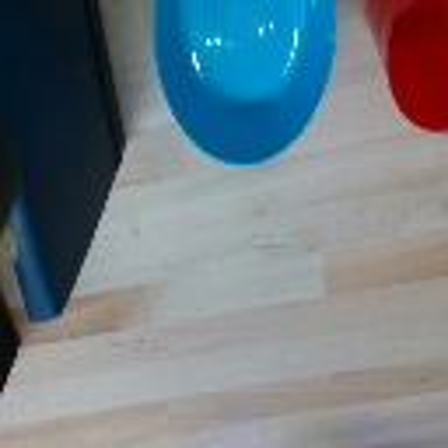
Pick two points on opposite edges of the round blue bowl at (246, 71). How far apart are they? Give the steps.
True size ≈ 11.2 cm
Edge pixels: (162, 82), (327, 82)
Apparent size = 327 - 162 = 165 px
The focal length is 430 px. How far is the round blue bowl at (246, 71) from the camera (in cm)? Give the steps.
Depth = focal length × true size / apparent size = 430 × 11.2 / 165 = 29.2 cm
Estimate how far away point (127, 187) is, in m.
0.355
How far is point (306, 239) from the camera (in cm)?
37.3
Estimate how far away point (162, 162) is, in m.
0.347
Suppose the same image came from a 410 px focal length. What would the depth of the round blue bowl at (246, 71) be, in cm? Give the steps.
Depth = focal length × true size / apparent size = 410 × 11.2 / 165 = 27.8 cm
